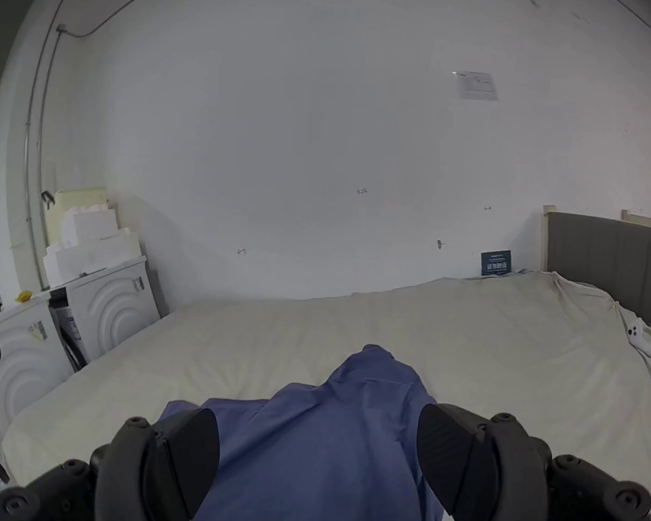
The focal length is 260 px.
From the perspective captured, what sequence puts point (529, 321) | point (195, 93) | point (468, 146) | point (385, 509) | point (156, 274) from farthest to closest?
point (156, 274) → point (195, 93) → point (468, 146) → point (529, 321) → point (385, 509)

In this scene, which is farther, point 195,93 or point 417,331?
point 195,93

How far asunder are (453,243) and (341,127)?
76.7cm

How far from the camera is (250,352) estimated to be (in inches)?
29.04

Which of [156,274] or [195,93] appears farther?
[156,274]

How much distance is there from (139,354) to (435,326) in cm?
104.9

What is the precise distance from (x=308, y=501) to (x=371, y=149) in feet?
4.12

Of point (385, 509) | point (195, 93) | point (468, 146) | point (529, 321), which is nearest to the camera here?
point (385, 509)

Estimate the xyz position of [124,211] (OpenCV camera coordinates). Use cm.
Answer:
(-131.2, -36.1, 138.1)

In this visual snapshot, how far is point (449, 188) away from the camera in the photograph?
1136mm

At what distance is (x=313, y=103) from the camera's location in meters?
1.14

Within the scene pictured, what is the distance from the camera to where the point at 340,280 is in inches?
50.34

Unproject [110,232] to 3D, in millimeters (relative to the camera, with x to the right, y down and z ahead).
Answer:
(-1154, -186, 1100)

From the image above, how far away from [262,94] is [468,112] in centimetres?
101.9

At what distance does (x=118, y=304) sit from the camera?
104.2 cm

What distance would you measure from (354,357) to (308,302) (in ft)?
1.95

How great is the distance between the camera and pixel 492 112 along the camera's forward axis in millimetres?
1024

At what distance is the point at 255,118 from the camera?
3.871 ft

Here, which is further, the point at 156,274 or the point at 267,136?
the point at 156,274

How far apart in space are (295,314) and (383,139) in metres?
0.88

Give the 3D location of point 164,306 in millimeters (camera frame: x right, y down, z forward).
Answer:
(-1042, 272, 1468)

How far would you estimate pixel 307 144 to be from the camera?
1.18m

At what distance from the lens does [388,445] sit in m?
0.34
